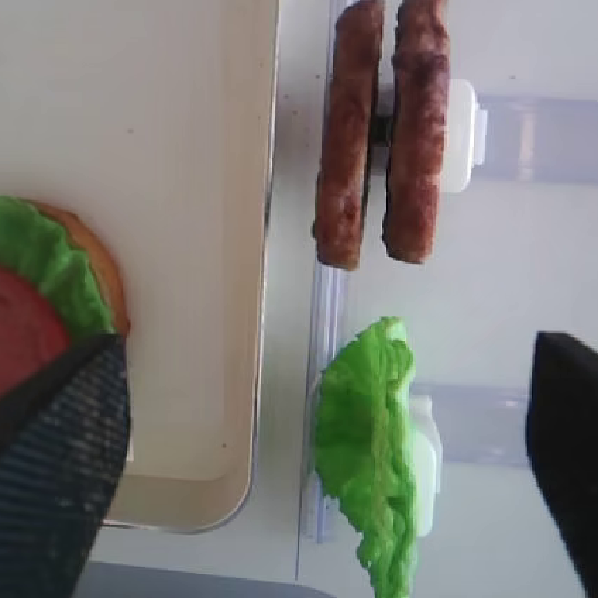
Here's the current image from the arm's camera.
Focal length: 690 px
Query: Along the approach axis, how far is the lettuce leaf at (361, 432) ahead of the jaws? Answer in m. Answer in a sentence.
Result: Ignoring sideways offset, the lettuce leaf at (361, 432) is ahead of the fingertips along the gripper's axis by 0.135m.
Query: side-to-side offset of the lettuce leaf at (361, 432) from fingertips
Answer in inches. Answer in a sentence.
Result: Lining my fingers up with the lettuce leaf at (361, 432) takes a sideways move of 0.6in to the right.
